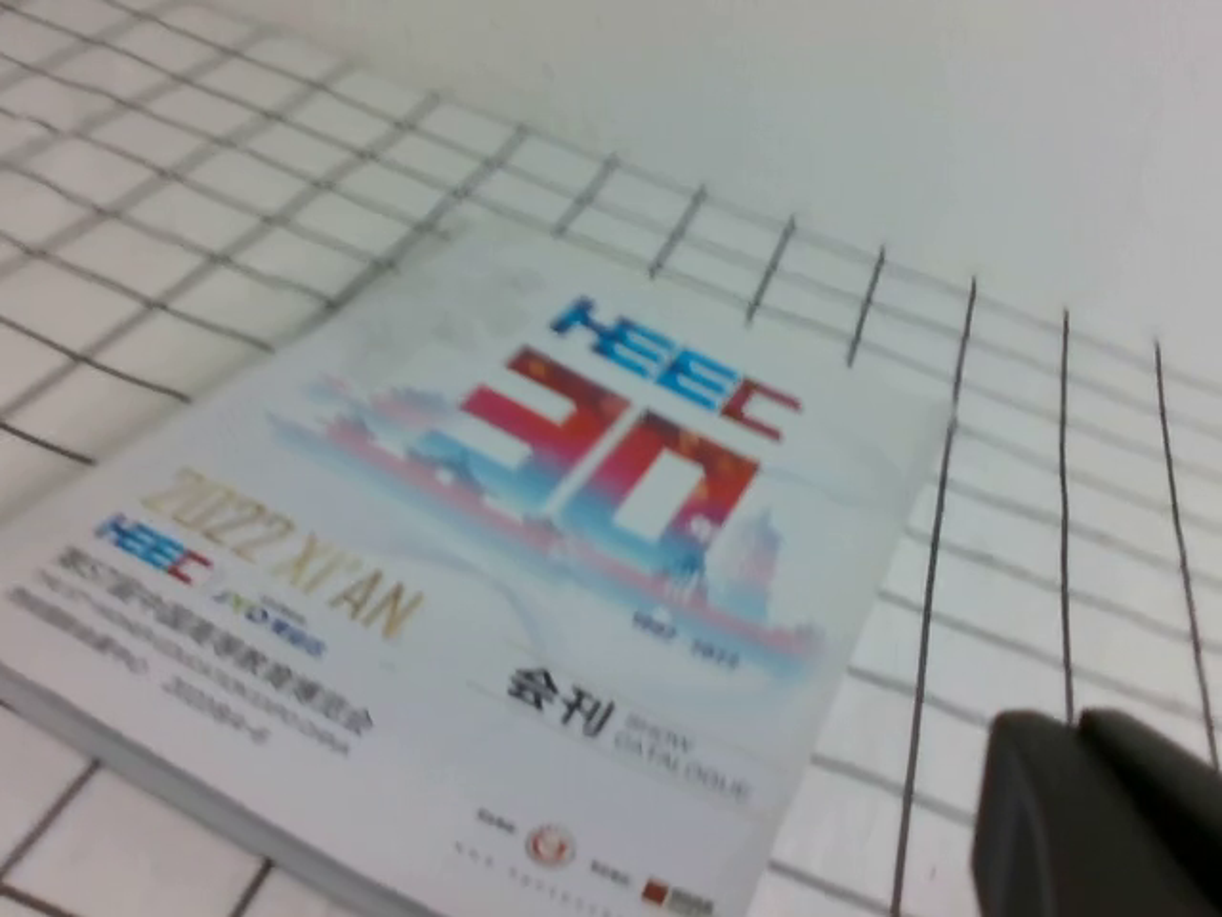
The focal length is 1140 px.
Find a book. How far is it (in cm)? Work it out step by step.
Position in the image: (472, 610)
Edges: (142, 440), (820, 721)
Size in pixels = √((820 - 142)² + (721 - 440)²) = 734 px
Real size ≈ 21.6 cm
Depth = focal length · real size / size in pixels = 1140 · 21.6 / 734 = 33.5 cm
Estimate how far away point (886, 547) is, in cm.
39.7
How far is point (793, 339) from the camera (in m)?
0.516
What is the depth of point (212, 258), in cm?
45.0
